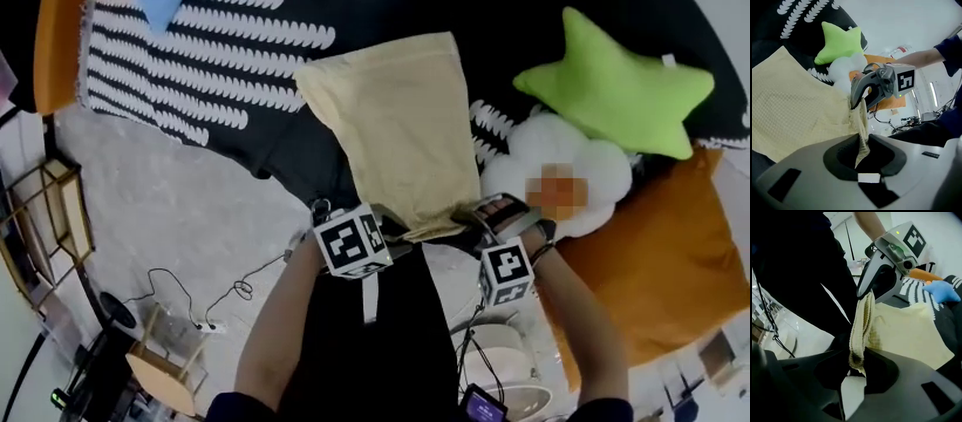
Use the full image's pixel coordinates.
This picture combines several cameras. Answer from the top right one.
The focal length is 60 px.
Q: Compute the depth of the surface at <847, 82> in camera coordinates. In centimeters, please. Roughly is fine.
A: 27 cm
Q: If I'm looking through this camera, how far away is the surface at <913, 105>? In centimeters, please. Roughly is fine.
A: 314 cm
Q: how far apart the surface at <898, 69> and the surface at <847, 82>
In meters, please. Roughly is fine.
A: 0.21 m
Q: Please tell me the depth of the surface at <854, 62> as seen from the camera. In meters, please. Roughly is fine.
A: 0.29 m
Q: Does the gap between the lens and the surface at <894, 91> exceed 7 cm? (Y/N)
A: Y
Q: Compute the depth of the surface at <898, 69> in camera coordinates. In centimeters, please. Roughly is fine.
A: 11 cm
